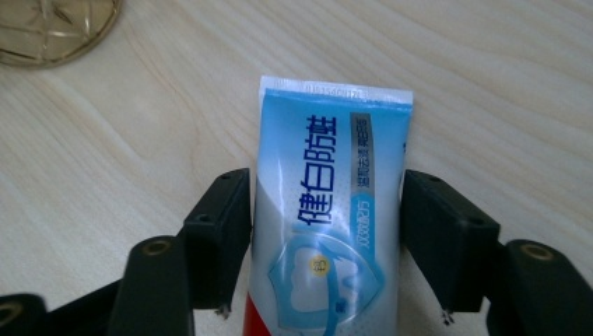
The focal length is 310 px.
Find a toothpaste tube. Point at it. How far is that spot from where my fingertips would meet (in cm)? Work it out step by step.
Where the fingertips would meet: at (320, 185), depth ≈ 11.2 cm
Toothpaste tube: at (323, 277), depth ≈ 7.7 cm
Ahead = object depth - fingertip depth = 7.7 - 11.2 = -3.5 cm
Right of the fingertips ≈ -0.2 cm
Down from the fingertips ≈ 2.1 cm
Total distance = √(ahead² + right² + down²) = √((-3.5)² + (-0.2)² + 2.1²) = 4.1 cm
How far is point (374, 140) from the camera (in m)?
0.106
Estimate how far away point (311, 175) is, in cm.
8.6
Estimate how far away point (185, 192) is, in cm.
11.7
